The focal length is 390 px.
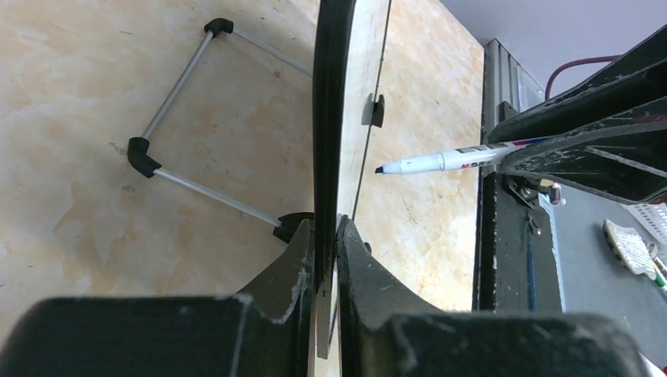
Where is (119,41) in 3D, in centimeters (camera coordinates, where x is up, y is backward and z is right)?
(9.8, -25.3, -14.2)

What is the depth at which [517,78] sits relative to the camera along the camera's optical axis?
0.736 metres

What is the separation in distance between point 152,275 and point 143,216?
0.034 m

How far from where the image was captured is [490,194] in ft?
1.564

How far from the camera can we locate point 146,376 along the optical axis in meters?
0.031

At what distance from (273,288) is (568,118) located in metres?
0.159

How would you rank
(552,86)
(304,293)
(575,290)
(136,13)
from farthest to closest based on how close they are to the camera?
(552,86) → (575,290) → (136,13) → (304,293)

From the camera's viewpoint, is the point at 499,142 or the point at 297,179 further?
the point at 297,179

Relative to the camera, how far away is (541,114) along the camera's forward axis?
179mm

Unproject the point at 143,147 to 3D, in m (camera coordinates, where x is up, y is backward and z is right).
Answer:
(0.024, -0.228, -0.113)

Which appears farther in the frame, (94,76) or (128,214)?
(94,76)

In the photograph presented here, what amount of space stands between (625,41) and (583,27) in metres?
0.076

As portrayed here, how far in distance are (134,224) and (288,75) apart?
0.191 metres

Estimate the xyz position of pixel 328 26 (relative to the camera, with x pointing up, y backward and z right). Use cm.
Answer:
(3.4, -8.0, -0.1)

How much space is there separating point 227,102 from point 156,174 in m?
0.084

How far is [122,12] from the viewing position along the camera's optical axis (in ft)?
0.863

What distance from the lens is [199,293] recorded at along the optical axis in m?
0.218

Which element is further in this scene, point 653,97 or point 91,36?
point 91,36

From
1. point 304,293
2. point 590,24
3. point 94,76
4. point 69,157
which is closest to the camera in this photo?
point 304,293

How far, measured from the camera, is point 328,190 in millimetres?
101

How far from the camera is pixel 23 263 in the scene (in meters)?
0.174

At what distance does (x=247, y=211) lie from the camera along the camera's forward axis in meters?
0.257

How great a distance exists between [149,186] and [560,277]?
480 millimetres
